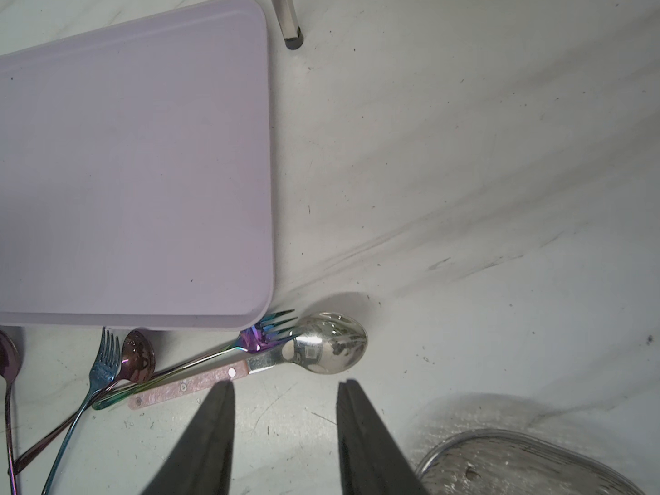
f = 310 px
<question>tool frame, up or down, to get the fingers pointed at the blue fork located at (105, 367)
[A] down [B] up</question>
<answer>[A] down</answer>
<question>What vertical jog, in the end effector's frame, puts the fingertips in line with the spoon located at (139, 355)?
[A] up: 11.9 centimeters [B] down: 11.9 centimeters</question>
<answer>[B] down: 11.9 centimeters</answer>
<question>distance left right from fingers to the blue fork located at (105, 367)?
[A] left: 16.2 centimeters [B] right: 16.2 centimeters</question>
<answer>[A] left: 16.2 centimeters</answer>
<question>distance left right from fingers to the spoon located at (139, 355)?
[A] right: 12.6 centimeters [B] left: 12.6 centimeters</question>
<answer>[B] left: 12.6 centimeters</answer>
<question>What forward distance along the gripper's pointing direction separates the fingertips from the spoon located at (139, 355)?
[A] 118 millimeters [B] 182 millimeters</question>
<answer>[A] 118 millimeters</answer>
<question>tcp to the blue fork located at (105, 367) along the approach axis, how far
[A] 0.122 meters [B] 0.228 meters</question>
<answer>[A] 0.122 meters</answer>
